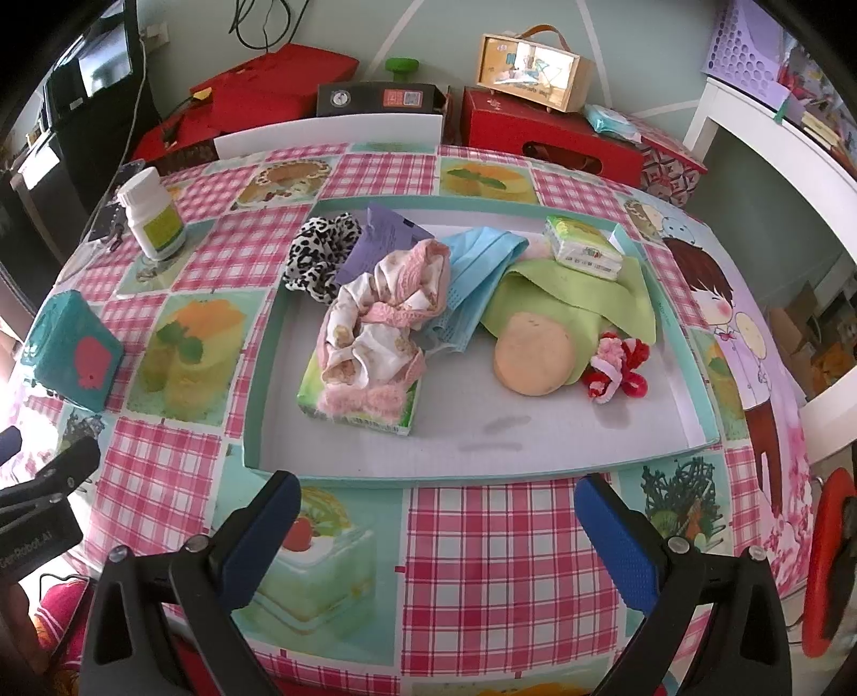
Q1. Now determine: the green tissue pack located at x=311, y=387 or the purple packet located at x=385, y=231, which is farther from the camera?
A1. the purple packet

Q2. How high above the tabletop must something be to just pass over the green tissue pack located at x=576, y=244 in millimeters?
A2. 61 mm

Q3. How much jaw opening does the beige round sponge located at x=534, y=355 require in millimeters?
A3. 48 mm

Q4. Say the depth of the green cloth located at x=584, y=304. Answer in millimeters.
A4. 200 mm

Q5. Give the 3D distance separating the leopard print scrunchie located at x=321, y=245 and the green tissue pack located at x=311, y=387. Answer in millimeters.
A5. 100 mm

